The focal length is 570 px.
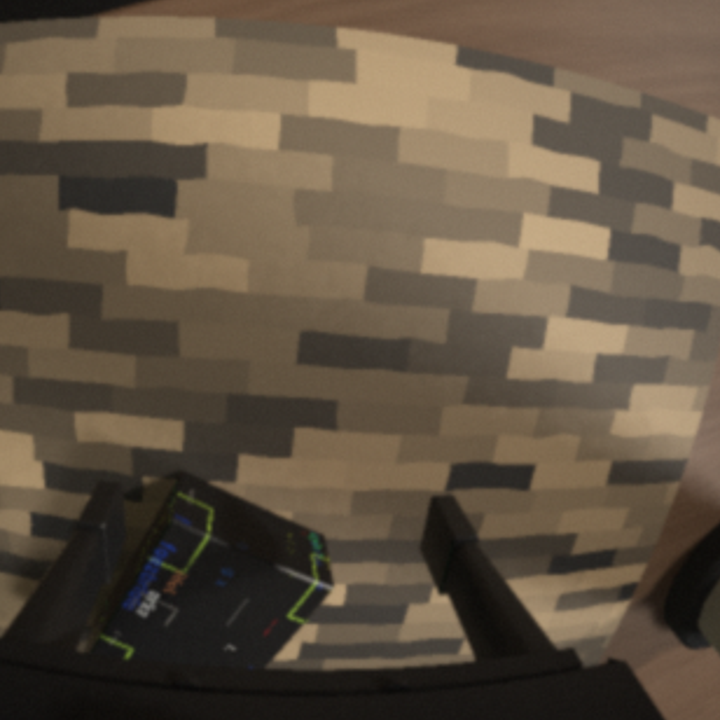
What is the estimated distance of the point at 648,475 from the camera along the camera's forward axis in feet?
0.79

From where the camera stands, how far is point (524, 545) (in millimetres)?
239

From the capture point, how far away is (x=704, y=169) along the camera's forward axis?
0.665 ft

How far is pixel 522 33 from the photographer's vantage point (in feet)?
0.57

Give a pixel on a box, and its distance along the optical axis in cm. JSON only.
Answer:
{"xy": [213, 583], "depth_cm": 17.7}

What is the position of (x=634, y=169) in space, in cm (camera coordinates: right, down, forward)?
(10.9, -7.0, 19.7)

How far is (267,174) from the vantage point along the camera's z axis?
0.17 meters

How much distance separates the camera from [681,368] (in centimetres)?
22.8

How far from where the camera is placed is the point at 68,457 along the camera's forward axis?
0.623ft

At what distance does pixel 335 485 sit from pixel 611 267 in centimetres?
13.4

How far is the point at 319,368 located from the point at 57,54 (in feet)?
0.46

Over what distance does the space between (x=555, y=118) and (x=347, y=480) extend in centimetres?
15.3

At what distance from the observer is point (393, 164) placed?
0.18 metres

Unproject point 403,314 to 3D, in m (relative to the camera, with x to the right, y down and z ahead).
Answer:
(0.015, -0.016, 0.196)
